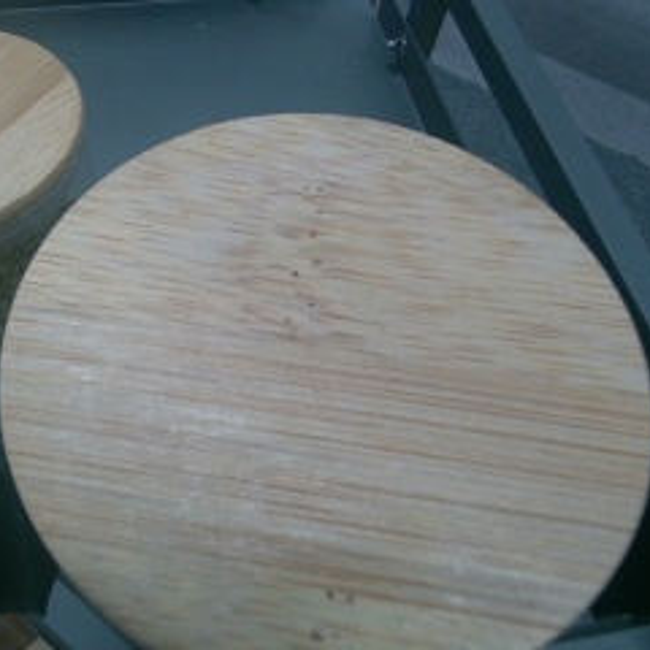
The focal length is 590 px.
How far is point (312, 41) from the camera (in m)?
0.270
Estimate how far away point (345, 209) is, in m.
0.061
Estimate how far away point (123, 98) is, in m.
0.247
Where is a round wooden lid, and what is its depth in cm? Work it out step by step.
Location: (329, 413)
Edges: (1, 381), (648, 381)
Size in pixels = 648 - 1 = 647 px
Physical size ≈ 5.9 cm
Distance from the camera = focal length * physical size / size in pixels = 590 * 5.9 / 647 = 5.4 cm
